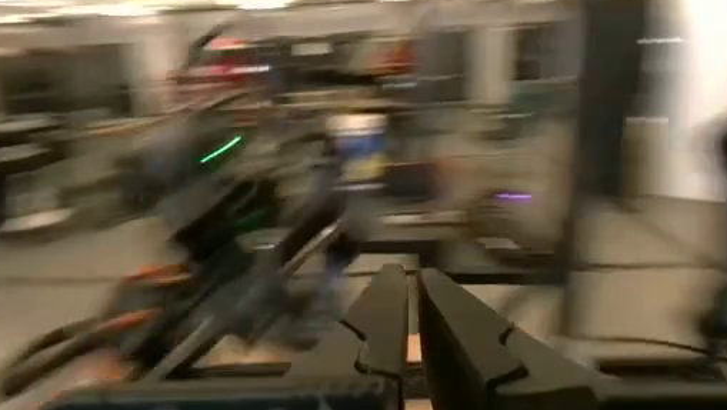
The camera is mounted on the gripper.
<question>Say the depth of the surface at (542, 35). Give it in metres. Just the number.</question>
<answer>3.45</answer>
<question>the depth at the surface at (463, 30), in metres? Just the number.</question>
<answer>3.46</answer>
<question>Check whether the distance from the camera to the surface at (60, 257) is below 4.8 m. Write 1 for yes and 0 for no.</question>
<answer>1</answer>
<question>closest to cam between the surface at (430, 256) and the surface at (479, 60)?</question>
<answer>surface at (430, 256)</answer>
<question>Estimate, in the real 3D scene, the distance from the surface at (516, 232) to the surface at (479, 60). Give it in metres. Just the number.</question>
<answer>2.74</answer>
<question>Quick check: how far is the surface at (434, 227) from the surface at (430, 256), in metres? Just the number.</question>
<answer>0.07</answer>
